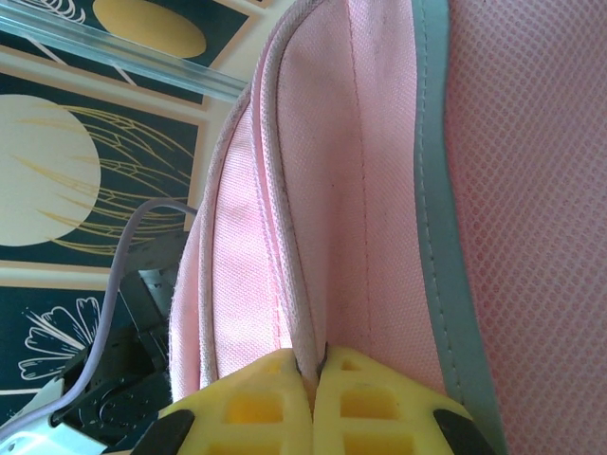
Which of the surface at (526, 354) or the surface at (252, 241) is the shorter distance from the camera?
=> The surface at (526, 354), it seems.
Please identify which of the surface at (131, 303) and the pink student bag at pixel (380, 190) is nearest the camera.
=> That's the pink student bag at pixel (380, 190).
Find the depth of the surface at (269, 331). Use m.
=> That's 0.107 m.
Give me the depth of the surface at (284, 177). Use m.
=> I'd say 0.096 m.
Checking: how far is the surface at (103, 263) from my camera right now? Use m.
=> Its depth is about 0.690 m.
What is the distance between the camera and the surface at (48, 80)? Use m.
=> The surface at (48, 80) sits about 0.641 m away.
